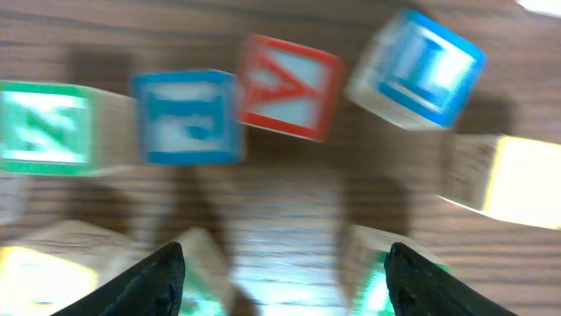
Q1. Going by the image alone, is the blue-lettered cube at column 189, row 132 on the right or the left of the block at column 419, row 68?
A1. left

Q2. Is the blue-lettered cube at column 189, row 132 too wide relative to a 60 millimeters gripper opening?
A2. No

Q3. Answer down or up: on screen, which way is the blue-lettered cube at column 189, row 132 from the block at column 419, row 68?
A3. down

